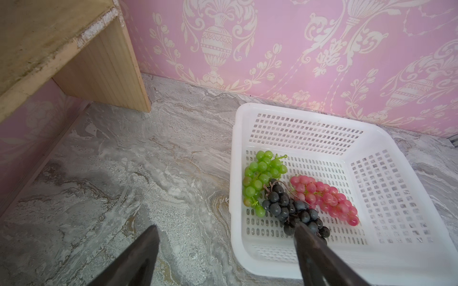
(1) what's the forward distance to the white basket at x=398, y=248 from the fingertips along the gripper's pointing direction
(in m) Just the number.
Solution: 0.115
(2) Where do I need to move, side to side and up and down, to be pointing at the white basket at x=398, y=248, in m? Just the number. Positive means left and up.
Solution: -0.312, -0.209
